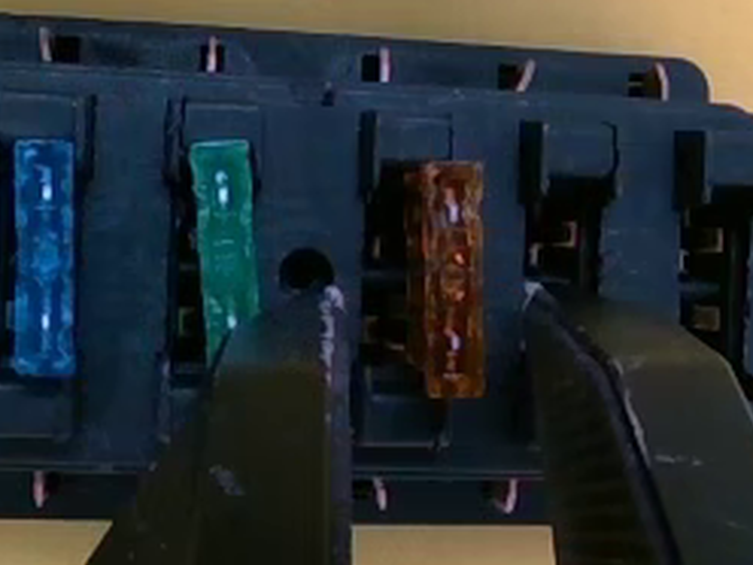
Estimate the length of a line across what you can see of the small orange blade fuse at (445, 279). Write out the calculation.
Actual size: about 2.1 cm
Endpoints: (443, 162), (448, 396)
Size in the image = sqrt((448 - 443)^2 + (396 - 162)^2) = 234 px
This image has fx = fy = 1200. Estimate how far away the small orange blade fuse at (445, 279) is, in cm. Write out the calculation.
Distance = focal length * actual size / size in the image = 1200 * 2.1 / 234 = 10.8 cm
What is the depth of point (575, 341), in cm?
9.5
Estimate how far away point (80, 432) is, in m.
0.106
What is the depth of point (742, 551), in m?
0.064
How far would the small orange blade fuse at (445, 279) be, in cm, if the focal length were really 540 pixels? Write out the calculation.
Distance = focal length * actual size / size in the image = 540 * 2.1 / 234 = 4.8 cm
